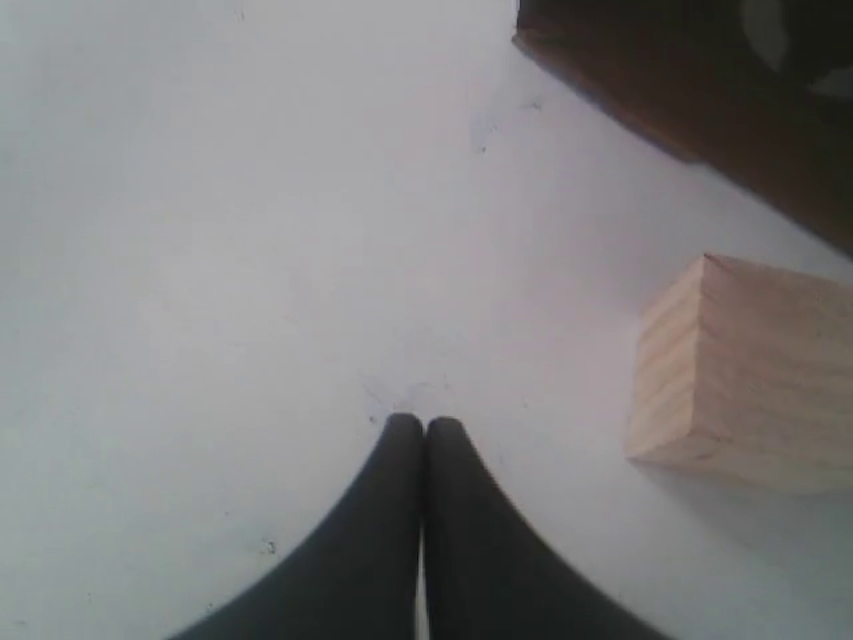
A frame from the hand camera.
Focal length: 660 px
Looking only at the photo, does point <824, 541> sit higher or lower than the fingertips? lower
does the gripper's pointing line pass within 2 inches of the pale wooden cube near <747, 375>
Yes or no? no
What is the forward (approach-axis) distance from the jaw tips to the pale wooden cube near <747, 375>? approx. 7.8 centimetres
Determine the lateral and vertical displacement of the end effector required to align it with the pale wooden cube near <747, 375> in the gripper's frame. right: 10.0 centimetres, down: 2.2 centimetres
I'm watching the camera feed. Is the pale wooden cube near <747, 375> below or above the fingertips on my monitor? above
